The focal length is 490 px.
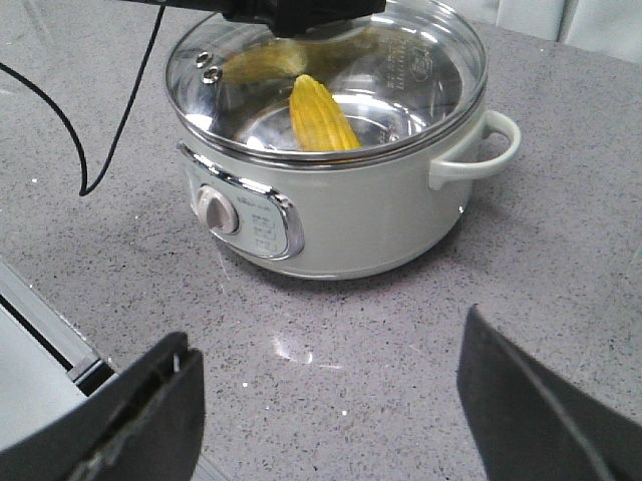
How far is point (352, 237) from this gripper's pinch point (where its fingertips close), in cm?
23.4

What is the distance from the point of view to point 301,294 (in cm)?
40.8

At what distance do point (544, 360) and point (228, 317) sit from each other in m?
0.238

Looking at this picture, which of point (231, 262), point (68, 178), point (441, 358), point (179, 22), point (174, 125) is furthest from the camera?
point (179, 22)

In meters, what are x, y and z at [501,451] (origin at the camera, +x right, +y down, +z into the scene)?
(0.034, 0.042, 0.093)

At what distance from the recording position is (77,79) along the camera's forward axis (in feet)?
2.188

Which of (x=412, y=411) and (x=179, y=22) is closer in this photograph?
(x=412, y=411)

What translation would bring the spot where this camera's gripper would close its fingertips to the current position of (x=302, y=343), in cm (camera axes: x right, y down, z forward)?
(-1.5, 5.5, 26.0)

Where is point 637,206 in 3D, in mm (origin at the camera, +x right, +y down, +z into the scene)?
(289, -20, 450)

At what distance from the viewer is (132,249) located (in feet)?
1.488

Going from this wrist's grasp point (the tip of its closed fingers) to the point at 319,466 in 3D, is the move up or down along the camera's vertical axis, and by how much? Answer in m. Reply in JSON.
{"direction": "down", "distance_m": 0.119}

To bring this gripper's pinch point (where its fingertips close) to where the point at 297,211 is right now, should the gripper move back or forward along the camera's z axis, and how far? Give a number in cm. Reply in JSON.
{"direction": "forward", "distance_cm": 21.5}

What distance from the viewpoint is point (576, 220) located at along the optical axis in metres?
0.442

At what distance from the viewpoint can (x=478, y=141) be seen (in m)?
0.352

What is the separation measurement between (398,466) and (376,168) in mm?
188

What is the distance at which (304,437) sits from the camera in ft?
1.079

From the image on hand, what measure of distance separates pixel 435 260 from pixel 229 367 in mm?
191

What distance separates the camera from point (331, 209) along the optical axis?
32.9 cm

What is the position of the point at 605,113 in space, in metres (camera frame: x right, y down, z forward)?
(0.315, -0.126, 0.545)

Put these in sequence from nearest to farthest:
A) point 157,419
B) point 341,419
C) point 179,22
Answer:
point 157,419, point 341,419, point 179,22

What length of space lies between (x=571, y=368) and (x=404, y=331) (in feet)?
0.383

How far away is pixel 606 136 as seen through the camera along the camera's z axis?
519 mm

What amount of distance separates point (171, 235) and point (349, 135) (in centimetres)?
19.2

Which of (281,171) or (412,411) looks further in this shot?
(412,411)

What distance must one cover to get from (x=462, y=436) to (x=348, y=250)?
0.471 ft

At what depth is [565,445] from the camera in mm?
69

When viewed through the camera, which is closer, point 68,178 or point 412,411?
point 412,411
